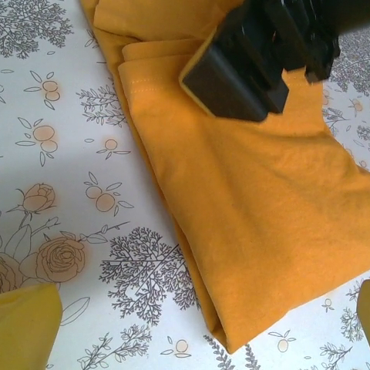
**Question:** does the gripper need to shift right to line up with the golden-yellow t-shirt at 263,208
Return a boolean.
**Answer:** true

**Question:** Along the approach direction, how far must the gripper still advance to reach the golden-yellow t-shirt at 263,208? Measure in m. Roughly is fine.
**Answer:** 0.10

